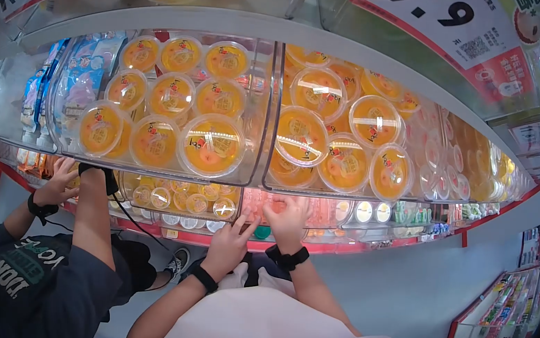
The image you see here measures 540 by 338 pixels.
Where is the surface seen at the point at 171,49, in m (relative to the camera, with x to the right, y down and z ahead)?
(-0.150, -0.183, 0.263)

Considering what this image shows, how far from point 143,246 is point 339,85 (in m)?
0.935

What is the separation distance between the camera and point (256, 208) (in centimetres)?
45.3

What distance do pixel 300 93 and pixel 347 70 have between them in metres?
0.099

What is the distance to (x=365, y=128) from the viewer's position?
0.814 feet

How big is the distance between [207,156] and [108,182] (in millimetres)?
269

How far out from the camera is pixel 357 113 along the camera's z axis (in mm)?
252

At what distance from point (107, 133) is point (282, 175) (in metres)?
0.225

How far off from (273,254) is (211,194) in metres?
0.183

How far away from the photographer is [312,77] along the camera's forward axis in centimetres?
24.3

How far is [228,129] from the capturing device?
0.235 meters

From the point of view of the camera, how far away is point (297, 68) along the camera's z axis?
0.799 ft

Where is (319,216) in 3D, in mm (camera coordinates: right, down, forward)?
(119, 115, 496)

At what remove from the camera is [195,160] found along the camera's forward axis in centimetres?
21.8

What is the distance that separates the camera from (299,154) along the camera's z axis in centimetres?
22.3

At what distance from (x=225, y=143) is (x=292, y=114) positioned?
0.082 m

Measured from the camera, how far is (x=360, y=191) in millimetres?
240

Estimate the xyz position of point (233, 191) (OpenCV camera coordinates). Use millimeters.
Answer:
(-82, 51, 467)
